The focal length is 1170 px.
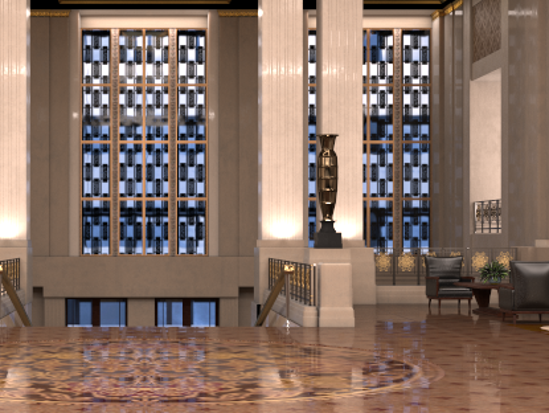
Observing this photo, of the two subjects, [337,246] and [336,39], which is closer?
[337,246]

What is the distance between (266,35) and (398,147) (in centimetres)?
843

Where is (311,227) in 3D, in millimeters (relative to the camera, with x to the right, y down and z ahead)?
(847, 489, 27702)

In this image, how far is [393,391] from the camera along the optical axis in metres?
8.80

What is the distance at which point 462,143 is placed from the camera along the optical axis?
26.0 metres

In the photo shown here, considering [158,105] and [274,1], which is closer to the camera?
[274,1]

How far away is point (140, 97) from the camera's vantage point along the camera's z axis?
27325 mm

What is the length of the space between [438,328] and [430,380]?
5.31 metres

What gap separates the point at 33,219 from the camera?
1036 inches

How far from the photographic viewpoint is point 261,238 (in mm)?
20303

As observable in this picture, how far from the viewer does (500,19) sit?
23676 millimetres

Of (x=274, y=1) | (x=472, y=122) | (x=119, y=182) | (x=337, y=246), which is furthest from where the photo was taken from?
(x=119, y=182)

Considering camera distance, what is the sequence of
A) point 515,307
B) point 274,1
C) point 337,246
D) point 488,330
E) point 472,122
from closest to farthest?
point 488,330 → point 515,307 → point 337,246 → point 274,1 → point 472,122

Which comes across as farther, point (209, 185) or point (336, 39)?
point (209, 185)

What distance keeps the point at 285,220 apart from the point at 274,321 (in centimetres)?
283

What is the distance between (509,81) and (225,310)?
817cm

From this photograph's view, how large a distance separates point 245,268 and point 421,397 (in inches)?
715

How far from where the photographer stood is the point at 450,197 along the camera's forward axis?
26.8 metres

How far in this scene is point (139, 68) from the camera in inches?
1076

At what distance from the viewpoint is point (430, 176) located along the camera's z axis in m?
28.0

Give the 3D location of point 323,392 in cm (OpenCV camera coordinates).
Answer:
(35, 137, 867)

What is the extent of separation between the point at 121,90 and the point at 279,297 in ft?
36.5

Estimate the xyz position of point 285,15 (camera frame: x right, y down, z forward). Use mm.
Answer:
(162, -3287, 20313)
